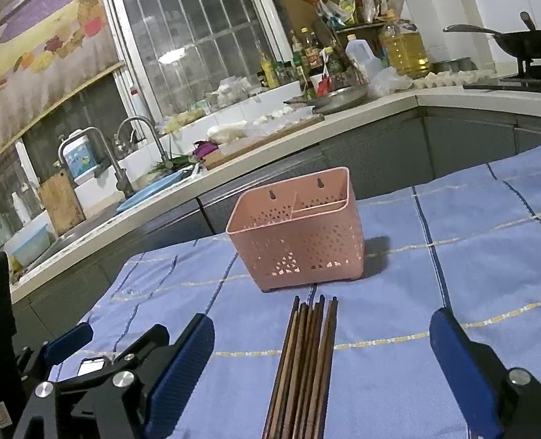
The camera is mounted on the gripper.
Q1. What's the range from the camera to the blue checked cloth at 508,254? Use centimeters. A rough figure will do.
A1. Looks like 29 centimeters.

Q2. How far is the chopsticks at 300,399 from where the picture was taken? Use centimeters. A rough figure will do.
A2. Estimated at 26 centimeters.

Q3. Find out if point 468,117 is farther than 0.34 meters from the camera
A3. yes

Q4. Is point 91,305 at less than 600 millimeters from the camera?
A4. no

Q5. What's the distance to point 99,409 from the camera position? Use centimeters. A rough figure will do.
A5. It's about 6 centimeters away.

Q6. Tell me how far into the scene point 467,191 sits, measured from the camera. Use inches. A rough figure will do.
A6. Point 467,191 sits about 17 inches away.

